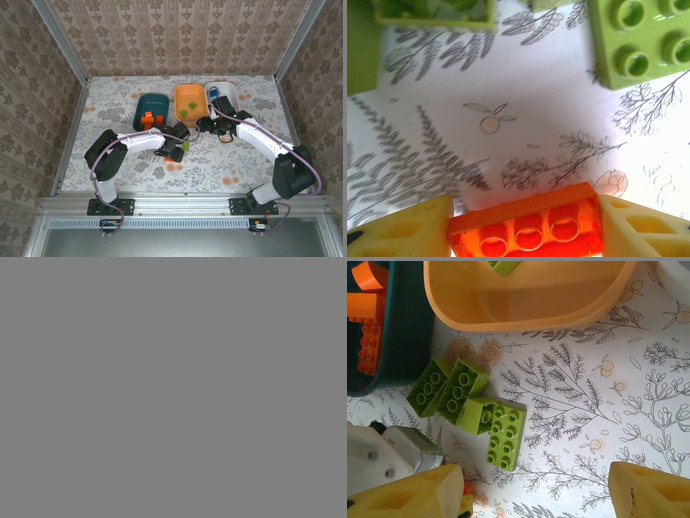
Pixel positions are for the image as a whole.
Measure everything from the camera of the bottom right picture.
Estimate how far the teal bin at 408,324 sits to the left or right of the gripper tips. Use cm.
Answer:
Left by 12.7 centimetres
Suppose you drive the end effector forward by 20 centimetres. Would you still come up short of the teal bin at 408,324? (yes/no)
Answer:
No
